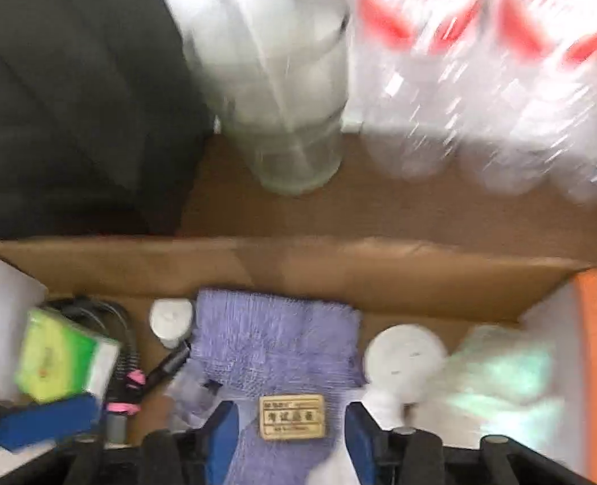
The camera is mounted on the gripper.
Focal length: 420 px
Camera distance of point 336,242?
17.3 cm
Who's farther from the camera here, point 112,48 or point 60,478?
point 112,48
Need the closer of point 437,218 and point 495,131 to the camera.
point 495,131
Depth of point 446,300 from the viewer?
19.4 cm
Is the gap between the camera and point 417,69 smaller than 10 cm?
no
